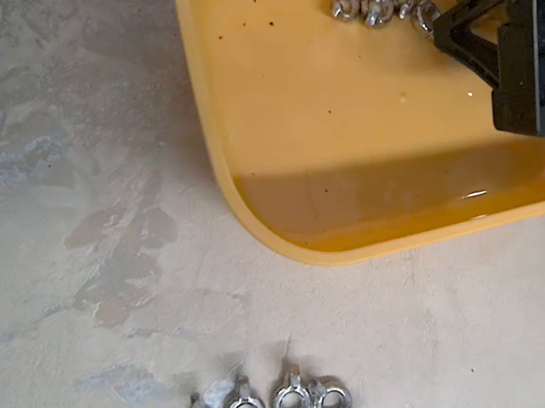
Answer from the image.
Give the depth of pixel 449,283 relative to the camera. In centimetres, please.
28.7 centimetres.

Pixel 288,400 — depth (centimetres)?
26.4 centimetres.

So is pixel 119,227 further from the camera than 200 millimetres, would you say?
Yes.

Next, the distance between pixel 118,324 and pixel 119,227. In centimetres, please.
4.4 centimetres.

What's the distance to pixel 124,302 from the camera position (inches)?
10.4 inches.

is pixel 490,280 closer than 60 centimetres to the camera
Yes.

